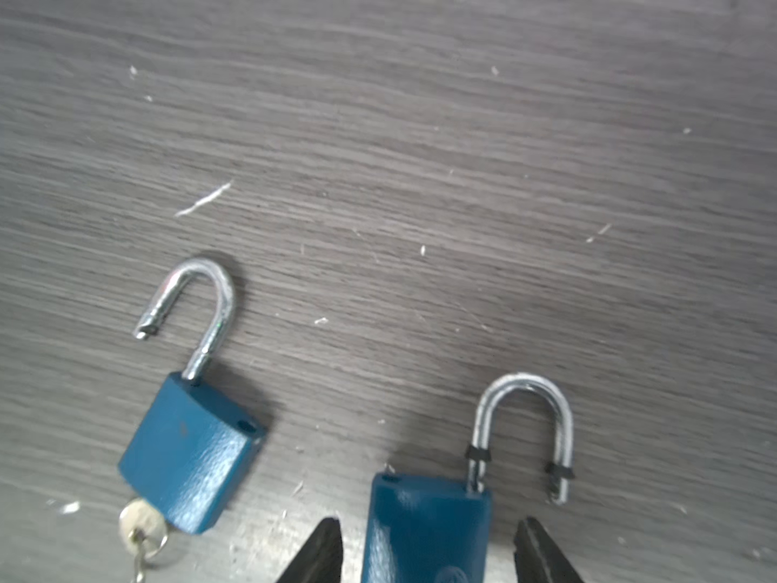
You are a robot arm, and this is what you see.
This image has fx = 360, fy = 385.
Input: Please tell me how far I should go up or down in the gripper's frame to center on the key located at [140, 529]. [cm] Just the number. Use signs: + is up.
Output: -2.6
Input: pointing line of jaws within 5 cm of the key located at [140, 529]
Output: No.
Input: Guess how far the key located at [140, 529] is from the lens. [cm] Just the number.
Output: 12.5
